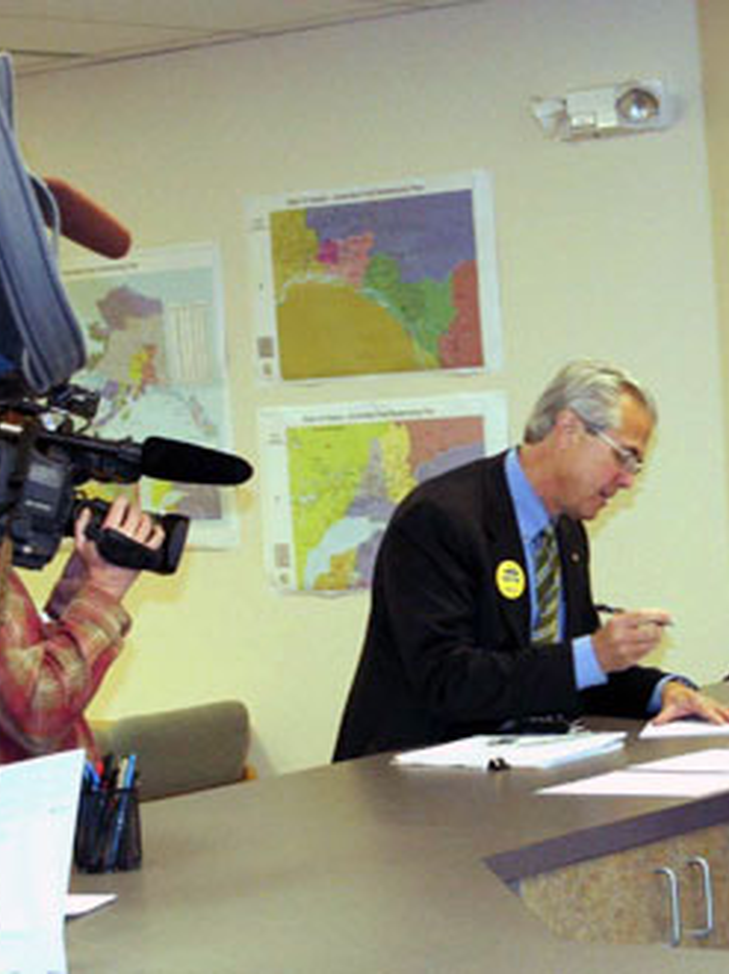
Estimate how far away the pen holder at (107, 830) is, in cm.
282.8
